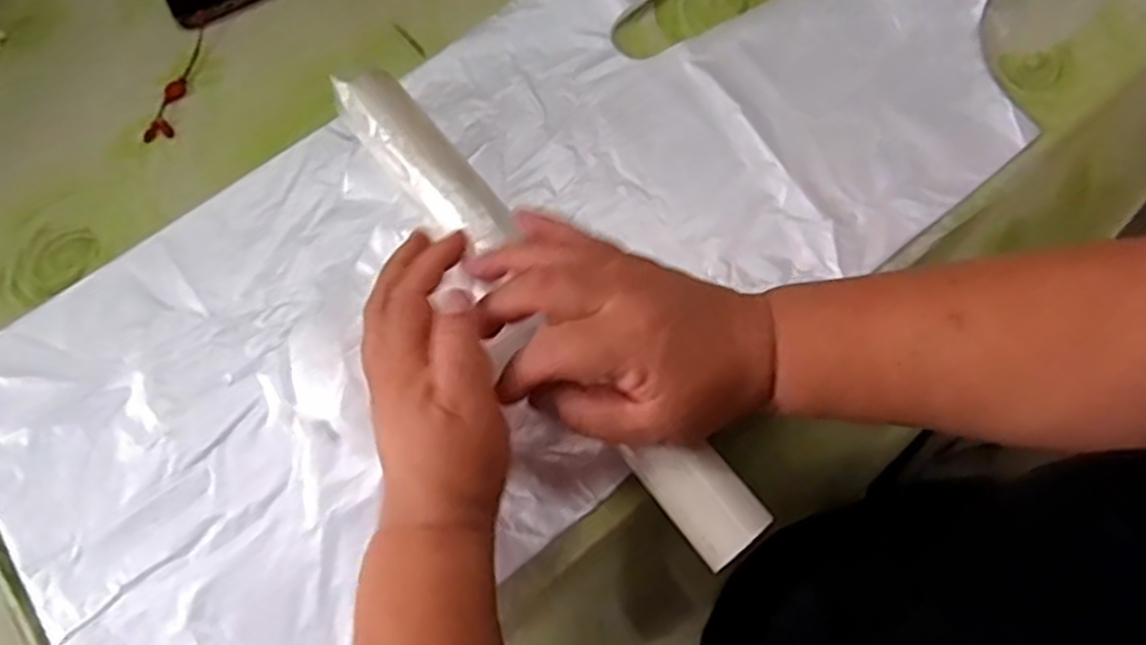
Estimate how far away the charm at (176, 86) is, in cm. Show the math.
Edge pixels: (204, 29), (150, 144)
Physical size: about 9.0 cm
Size in the image = sqrt((204 - 150)^2 + (144 - 29)^2) = 127 px
Focal length: about 770 px
Depth = focal length * physical size / size in the image = 770 * 9.0 / 127 = 54.6 cm
